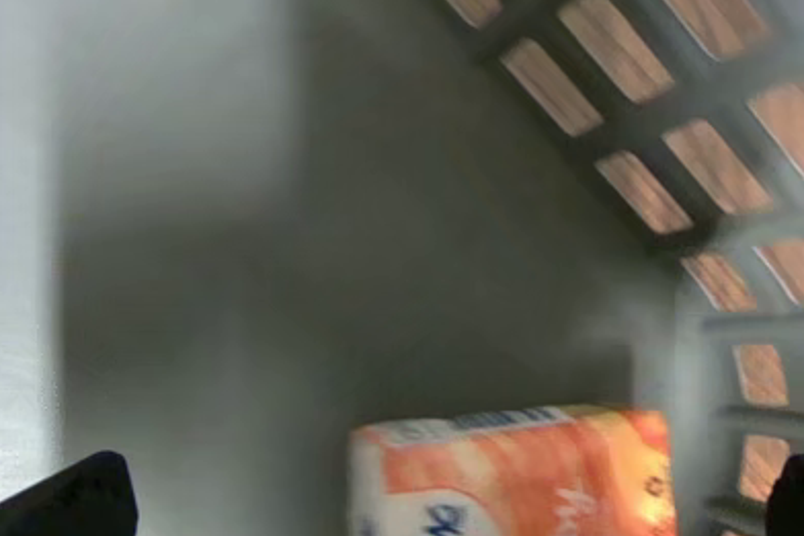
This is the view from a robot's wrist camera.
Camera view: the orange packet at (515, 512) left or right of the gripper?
right
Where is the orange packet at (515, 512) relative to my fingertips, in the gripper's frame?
right by 0.6 inches / down by 1.4 inches / forward by 1.2 inches
